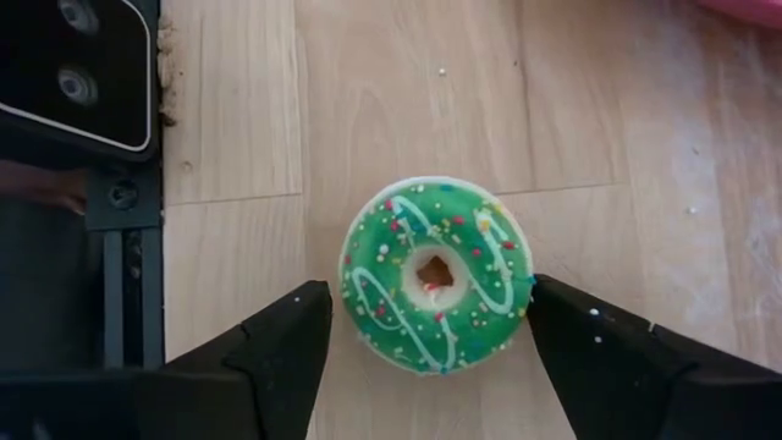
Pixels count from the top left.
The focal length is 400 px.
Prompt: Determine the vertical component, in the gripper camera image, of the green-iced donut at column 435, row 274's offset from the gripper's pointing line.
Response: up 0.4 inches

